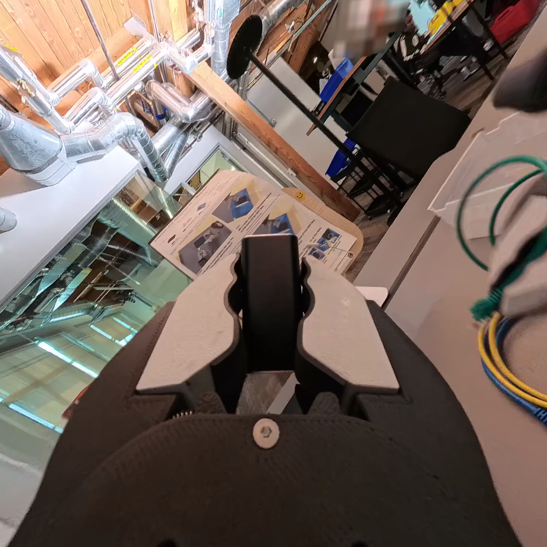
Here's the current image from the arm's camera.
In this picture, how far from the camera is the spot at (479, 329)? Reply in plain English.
Roughly 294 mm from the viewpoint.
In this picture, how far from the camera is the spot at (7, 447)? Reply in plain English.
Roughly 2249 mm from the viewpoint.
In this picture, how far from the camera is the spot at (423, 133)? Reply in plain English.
Roughly 968 mm from the viewpoint.
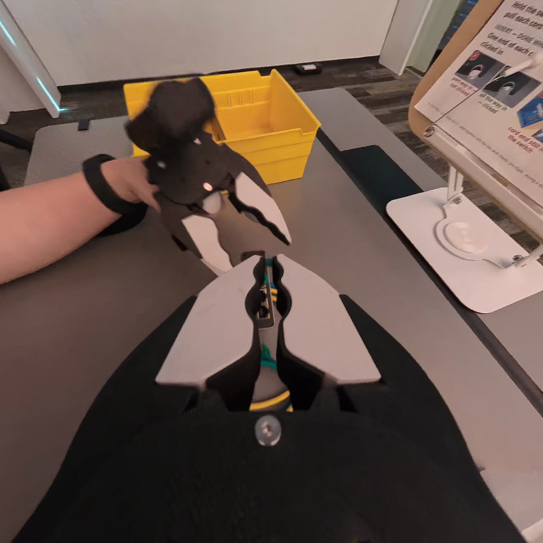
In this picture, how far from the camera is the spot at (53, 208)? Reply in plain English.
Roughly 265 mm from the viewpoint.
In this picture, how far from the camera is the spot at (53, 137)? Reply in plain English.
Roughly 476 mm from the viewpoint.
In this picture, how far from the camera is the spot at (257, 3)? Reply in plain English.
Roughly 1987 mm from the viewpoint.
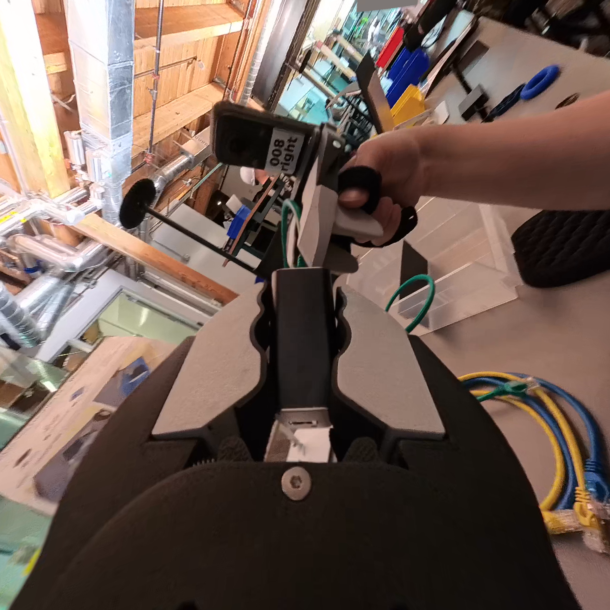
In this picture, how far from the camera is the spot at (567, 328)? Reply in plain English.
Roughly 278 mm from the viewpoint.
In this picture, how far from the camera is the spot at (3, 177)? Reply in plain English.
Roughly 2440 mm from the viewpoint.
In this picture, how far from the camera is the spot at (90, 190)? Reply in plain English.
Roughly 2552 mm from the viewpoint.
